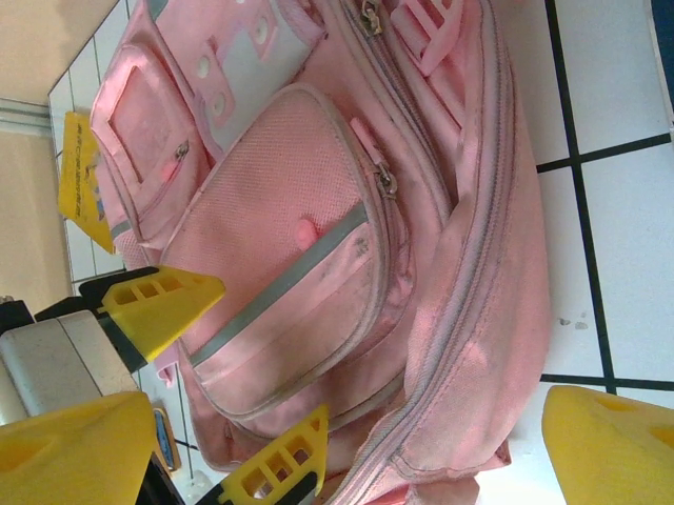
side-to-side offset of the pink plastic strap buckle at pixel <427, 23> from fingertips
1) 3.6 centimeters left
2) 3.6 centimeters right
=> 2
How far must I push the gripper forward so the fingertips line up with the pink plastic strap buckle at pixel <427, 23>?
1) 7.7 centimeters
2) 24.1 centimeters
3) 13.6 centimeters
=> 3
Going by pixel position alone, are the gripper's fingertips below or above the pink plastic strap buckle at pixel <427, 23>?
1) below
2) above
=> 1
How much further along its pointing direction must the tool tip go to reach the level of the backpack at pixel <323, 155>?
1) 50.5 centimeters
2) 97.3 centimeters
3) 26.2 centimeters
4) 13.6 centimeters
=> 4
